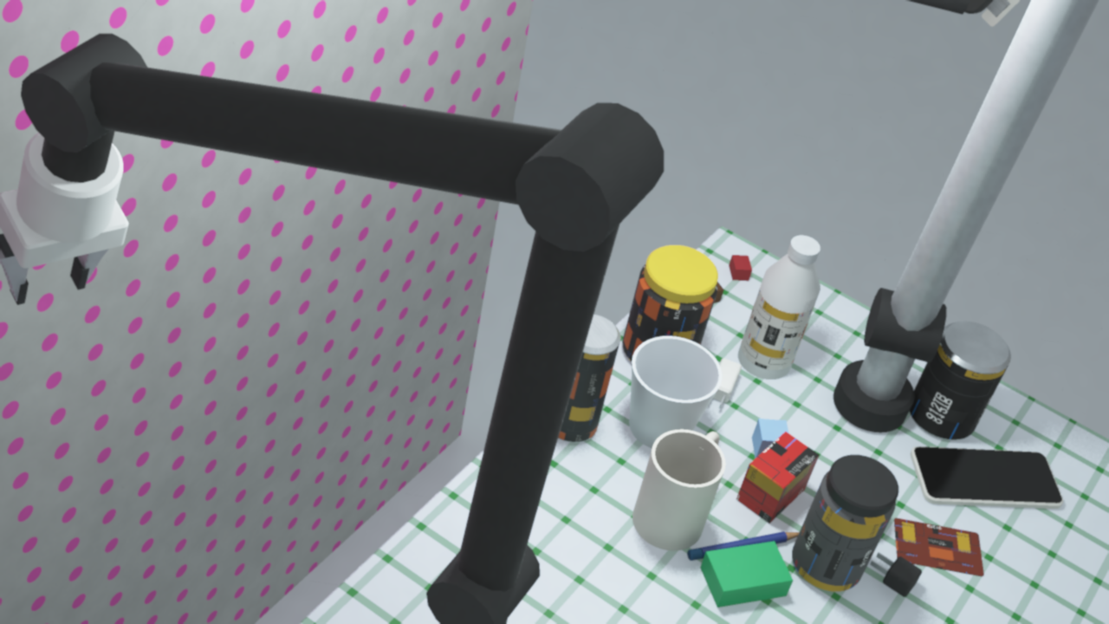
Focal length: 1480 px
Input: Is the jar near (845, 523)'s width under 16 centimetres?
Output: Yes.
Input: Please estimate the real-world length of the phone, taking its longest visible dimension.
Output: 15 centimetres.
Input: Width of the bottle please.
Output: 6 centimetres.
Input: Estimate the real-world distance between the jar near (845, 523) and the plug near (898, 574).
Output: 11 centimetres.
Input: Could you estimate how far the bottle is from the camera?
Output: 152 centimetres.
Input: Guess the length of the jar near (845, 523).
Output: 14 centimetres.
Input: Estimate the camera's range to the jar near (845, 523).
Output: 132 centimetres.
